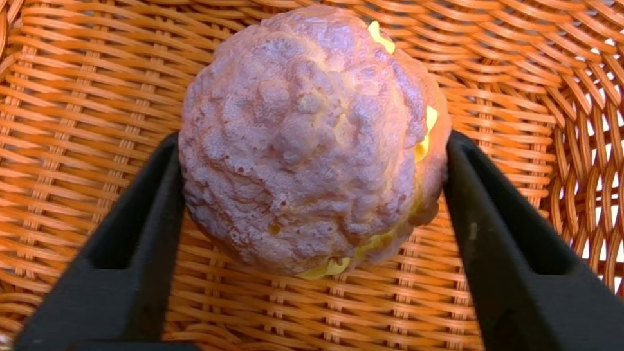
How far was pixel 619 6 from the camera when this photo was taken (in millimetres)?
152

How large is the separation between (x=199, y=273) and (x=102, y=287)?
9.1 cm

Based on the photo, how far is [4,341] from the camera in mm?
127

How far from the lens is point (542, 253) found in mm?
90

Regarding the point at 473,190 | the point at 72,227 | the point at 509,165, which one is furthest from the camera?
the point at 509,165

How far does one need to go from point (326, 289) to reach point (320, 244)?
0.078 metres

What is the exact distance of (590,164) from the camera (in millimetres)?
174

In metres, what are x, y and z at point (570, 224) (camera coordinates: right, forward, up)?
(0.103, 0.176, -0.019)

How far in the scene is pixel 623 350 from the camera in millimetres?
68

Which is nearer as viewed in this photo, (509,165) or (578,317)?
(578,317)

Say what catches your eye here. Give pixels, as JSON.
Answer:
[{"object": "cracked pinkish-brown bun", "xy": [298, 119]}]

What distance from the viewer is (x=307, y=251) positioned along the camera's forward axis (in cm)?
9.6

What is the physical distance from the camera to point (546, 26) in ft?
0.536

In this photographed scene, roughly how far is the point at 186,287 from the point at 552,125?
168 mm

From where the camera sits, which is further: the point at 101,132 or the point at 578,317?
the point at 101,132

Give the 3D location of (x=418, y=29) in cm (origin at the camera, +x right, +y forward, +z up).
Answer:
(4.2, 16.9, 5.8)

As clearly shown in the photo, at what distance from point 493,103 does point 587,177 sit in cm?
4.6

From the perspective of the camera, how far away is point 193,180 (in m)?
0.098
